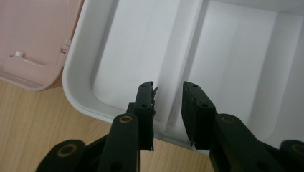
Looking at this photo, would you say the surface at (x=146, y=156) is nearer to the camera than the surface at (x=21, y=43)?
no
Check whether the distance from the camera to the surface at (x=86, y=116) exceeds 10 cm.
yes
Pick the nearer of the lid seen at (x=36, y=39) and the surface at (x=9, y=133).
the lid seen at (x=36, y=39)
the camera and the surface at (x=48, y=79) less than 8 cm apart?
no
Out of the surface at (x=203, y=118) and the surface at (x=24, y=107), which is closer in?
the surface at (x=203, y=118)
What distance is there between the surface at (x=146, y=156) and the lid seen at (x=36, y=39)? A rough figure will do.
approx. 20 cm
